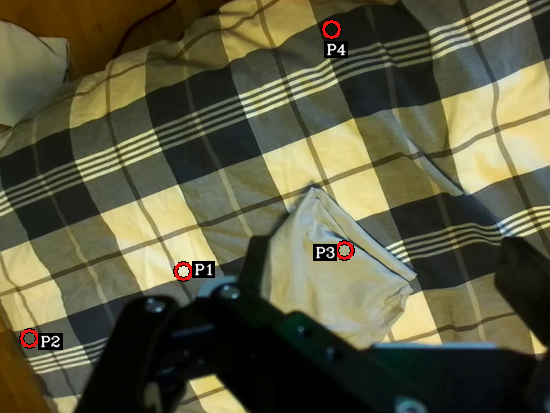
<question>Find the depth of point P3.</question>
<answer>677 mm</answer>
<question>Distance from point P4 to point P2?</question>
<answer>810 mm</answer>
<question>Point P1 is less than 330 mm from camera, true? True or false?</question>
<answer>false</answer>
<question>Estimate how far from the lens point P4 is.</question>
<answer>619 mm</answer>
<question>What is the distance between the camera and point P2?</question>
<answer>862 mm</answer>
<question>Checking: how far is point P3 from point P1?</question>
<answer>294 mm</answer>
